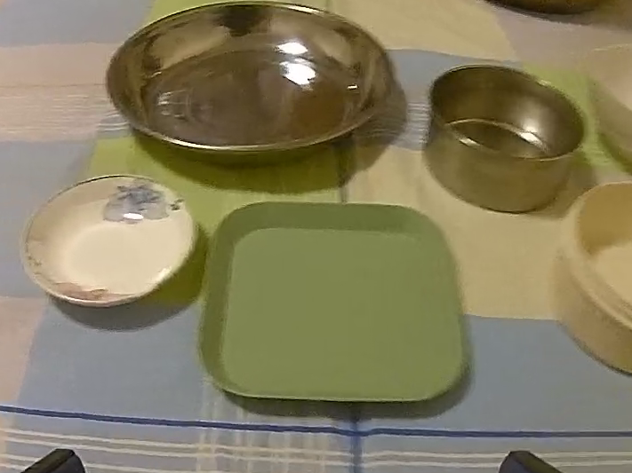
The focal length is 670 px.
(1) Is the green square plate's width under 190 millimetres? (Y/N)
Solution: Y.
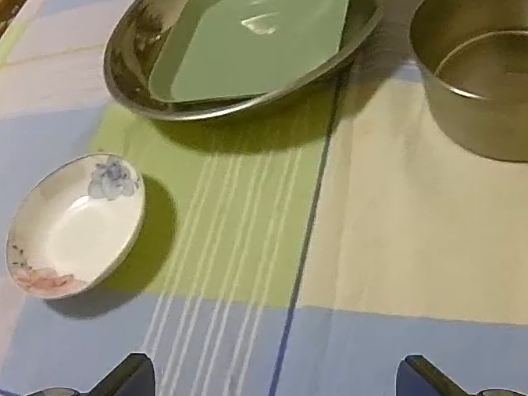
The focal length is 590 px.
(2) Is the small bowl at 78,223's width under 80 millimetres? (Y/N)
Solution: N.
